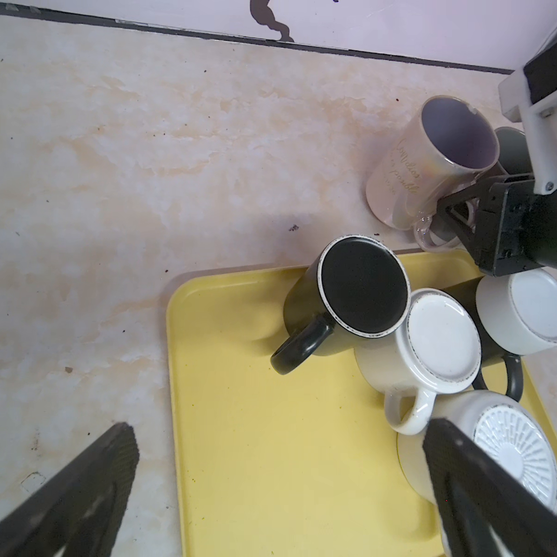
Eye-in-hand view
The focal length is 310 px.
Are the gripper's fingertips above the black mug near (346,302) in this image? No.
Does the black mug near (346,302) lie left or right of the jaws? Going by the photo, right.
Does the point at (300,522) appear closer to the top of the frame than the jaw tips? No.
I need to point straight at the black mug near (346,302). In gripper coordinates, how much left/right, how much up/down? It's 5.3 centimetres to the right and 4.0 centimetres down in the gripper's frame.
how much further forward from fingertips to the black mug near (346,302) 13.4 centimetres more.
